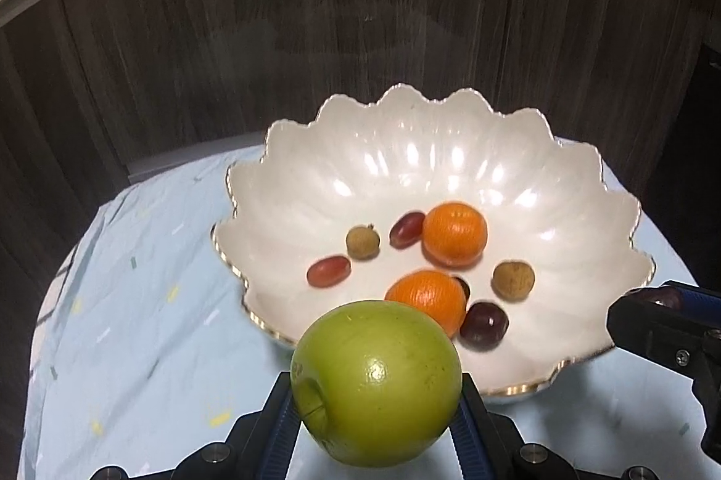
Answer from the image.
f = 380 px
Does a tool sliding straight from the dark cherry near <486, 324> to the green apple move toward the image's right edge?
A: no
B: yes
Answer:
A
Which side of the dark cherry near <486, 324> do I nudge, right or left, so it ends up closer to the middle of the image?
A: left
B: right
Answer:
B
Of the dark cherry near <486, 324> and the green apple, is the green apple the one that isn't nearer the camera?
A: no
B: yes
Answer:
A
